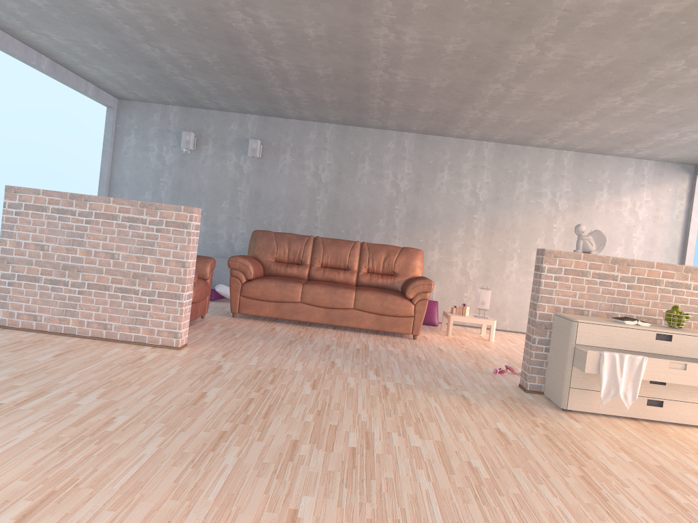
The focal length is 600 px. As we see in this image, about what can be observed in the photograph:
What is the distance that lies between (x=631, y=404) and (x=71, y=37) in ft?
17.8

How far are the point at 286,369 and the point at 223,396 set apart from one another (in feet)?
2.97

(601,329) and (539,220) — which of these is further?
(539,220)

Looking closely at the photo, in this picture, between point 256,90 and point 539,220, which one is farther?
point 539,220

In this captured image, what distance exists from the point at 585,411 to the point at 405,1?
2.87m

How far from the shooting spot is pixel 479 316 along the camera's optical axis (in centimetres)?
714

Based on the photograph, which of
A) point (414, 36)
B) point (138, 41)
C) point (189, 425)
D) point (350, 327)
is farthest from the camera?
point (350, 327)

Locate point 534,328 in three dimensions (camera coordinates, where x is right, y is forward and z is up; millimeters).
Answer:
(1348, 4401, -489)

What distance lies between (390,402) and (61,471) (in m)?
1.99

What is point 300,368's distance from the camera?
4.33 meters

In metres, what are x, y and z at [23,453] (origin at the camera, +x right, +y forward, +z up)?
(-1.23, 2.28, -0.73)

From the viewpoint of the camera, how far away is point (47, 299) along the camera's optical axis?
14.7ft

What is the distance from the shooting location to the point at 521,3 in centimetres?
360

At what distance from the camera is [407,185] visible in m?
8.02

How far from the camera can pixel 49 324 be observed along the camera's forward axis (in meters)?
4.47

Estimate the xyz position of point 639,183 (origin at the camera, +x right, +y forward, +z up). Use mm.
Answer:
(3810, 7941, 1025)

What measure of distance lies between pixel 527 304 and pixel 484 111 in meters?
2.89

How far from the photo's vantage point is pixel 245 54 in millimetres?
5329

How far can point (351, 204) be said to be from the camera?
804 centimetres

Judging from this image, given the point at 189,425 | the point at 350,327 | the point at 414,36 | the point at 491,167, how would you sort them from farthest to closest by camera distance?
the point at 491,167, the point at 350,327, the point at 414,36, the point at 189,425

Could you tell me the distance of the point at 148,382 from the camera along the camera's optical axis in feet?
11.4

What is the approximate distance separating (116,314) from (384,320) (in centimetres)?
281

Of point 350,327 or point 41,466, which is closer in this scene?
point 41,466
